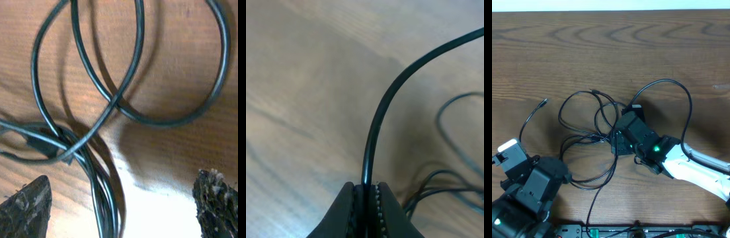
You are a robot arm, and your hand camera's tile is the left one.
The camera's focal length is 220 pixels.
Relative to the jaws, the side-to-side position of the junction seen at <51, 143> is 49 mm left.
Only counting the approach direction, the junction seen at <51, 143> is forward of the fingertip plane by 62 mm.
